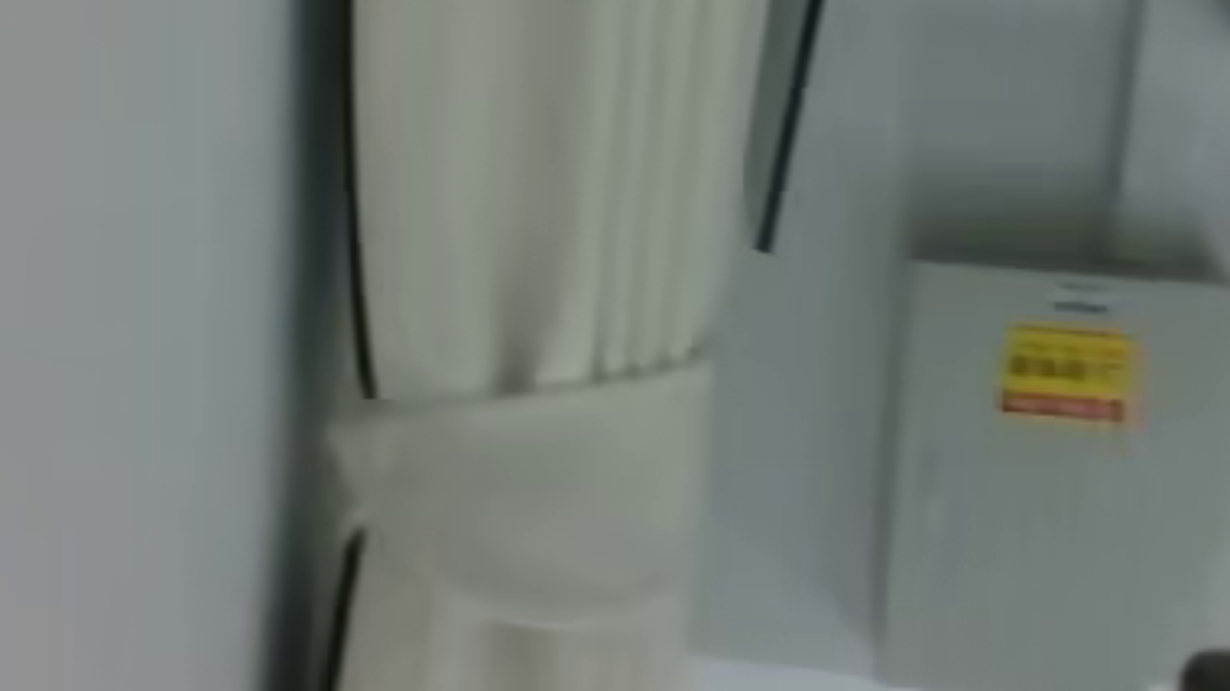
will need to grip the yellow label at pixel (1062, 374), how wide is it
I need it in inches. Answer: Maybe 7.4 inches.
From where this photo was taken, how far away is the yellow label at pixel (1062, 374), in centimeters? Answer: About 287.4 centimeters from the camera.
